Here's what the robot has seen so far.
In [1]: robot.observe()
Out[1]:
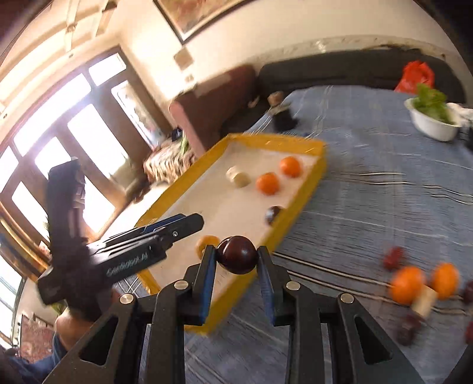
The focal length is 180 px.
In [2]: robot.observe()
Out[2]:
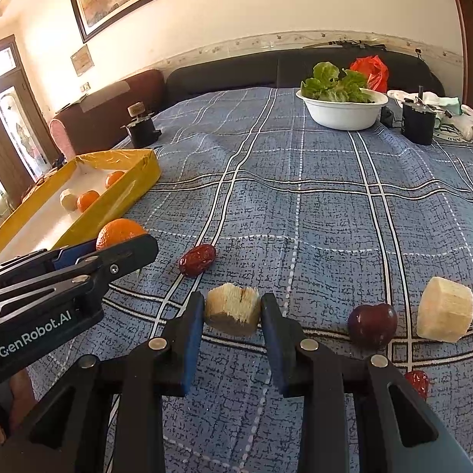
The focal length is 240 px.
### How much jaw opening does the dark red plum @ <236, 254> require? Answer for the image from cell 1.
2.7 centimeters

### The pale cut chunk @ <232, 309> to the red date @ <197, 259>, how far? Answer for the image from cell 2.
7.4 centimeters

